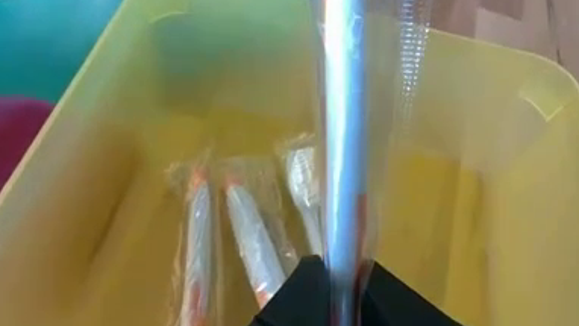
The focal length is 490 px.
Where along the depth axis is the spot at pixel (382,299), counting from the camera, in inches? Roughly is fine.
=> approx. 3 in
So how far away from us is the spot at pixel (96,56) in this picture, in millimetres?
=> approx. 180 mm
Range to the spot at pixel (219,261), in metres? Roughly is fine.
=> approx. 0.20 m
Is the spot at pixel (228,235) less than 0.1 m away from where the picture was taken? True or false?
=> false
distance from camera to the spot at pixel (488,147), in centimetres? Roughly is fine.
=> approx. 24 cm
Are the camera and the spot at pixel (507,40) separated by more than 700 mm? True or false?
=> false
